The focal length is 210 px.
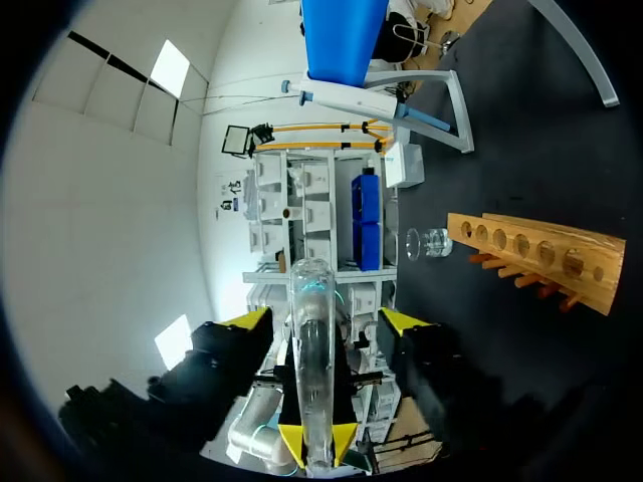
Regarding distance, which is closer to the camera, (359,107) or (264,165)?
(359,107)

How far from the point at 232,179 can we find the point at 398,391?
3444 millimetres

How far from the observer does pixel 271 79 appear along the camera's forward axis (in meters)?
2.14

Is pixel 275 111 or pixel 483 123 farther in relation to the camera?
pixel 275 111

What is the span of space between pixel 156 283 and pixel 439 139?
2288mm

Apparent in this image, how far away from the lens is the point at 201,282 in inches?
92.52

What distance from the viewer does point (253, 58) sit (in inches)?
82.15

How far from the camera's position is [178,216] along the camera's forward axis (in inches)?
76.50

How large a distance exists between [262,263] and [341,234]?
38.03 inches

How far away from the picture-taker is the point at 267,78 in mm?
2138

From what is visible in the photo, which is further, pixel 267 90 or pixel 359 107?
pixel 267 90

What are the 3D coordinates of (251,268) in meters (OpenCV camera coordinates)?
(-0.891, 0.410, 2.428)

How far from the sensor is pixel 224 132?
2224mm

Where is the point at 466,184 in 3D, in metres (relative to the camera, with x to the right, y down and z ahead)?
(0.251, -0.090, 0.310)

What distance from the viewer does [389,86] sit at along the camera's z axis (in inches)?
81.59

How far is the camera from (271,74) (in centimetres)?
213.1

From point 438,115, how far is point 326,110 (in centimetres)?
219.1
